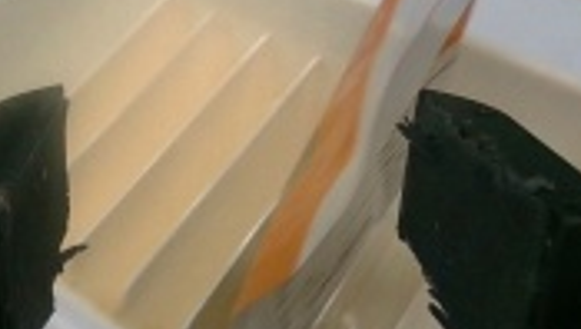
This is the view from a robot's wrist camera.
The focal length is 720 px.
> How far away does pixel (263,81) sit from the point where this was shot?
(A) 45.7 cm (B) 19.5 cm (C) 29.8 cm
C
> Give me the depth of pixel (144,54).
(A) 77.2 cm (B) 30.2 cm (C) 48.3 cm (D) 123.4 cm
B
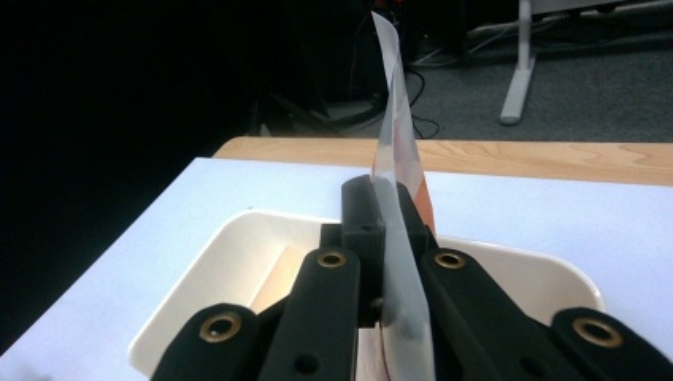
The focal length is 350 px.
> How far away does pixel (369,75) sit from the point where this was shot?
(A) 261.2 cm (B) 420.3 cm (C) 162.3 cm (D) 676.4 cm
C
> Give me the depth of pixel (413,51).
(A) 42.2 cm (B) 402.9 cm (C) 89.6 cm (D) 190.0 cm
D
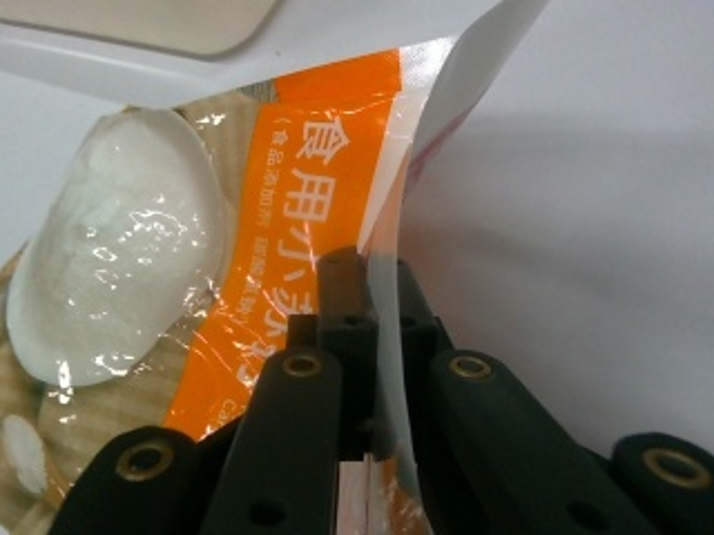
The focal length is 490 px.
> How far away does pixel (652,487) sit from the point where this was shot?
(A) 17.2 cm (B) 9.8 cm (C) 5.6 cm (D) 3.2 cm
C
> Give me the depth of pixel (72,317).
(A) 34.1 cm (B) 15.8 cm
B
